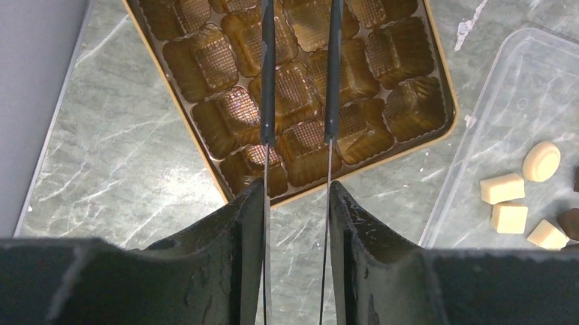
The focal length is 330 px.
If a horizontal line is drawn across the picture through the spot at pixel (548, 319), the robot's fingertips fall above it.
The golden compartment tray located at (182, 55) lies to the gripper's left.
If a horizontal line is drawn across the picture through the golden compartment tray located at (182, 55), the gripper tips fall below it.
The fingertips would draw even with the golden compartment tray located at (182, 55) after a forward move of 11 cm.
